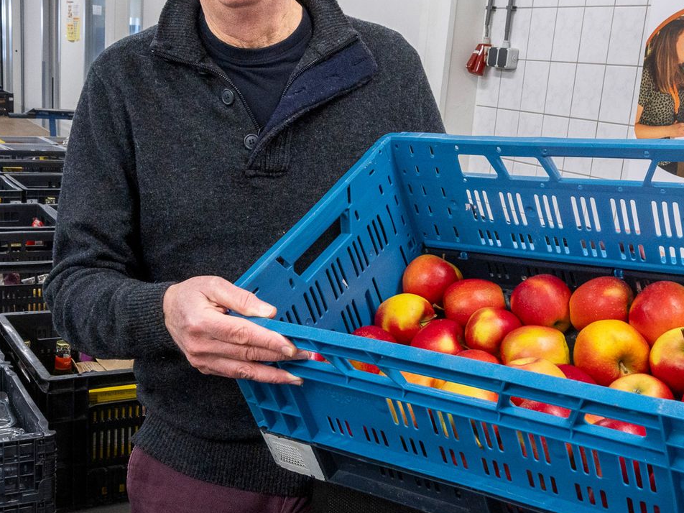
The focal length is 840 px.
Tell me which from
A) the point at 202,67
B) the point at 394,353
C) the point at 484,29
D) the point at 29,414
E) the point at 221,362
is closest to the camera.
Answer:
the point at 394,353

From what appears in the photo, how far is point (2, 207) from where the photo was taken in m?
3.06

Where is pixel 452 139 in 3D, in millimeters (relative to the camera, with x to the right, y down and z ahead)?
(146, -154, 1098)

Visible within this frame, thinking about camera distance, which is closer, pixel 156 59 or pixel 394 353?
pixel 394 353

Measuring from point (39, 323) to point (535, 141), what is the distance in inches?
67.8

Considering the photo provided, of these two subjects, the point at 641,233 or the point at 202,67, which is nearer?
the point at 641,233

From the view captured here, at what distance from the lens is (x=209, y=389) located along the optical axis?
131 centimetres

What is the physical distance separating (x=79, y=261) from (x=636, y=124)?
6.33 feet

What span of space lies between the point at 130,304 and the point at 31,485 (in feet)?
2.08

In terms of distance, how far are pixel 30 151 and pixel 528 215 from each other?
3.91m

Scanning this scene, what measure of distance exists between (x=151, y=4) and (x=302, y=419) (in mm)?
7773

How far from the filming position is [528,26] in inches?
147

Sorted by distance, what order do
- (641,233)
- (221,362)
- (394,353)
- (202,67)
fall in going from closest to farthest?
(394,353) → (221,362) → (641,233) → (202,67)

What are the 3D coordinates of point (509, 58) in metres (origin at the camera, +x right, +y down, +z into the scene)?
(0.76, -0.90, 3.78)

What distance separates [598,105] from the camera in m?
3.38

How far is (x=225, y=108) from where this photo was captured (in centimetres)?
127

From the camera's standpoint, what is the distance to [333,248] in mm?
1070

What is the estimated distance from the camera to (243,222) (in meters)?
1.28

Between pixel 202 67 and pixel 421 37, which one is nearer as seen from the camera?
pixel 202 67

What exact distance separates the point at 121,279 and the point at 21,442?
50 cm

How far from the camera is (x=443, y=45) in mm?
3985

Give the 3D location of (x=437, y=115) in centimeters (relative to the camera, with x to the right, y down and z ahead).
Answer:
(17, -25, 148)

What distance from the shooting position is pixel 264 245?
1.29 metres
